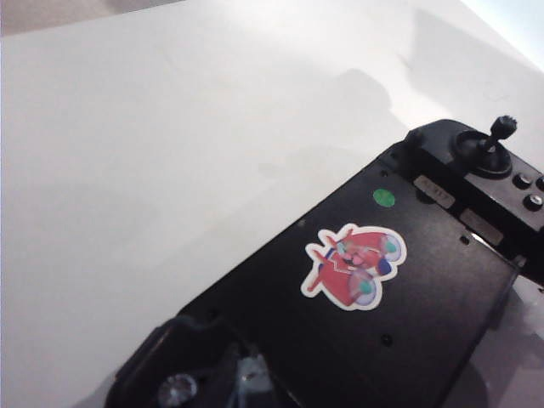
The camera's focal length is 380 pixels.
Tell me the distance from the viewpoint to the reddish sticker @ (355, 258). Measure in millimeters. A rough figure will do.

Close to 154 mm.

Give me the width of the reddish sticker @ (355, 258), please. Measure in millimeters. A rough figure will do.

Close to 34 mm.

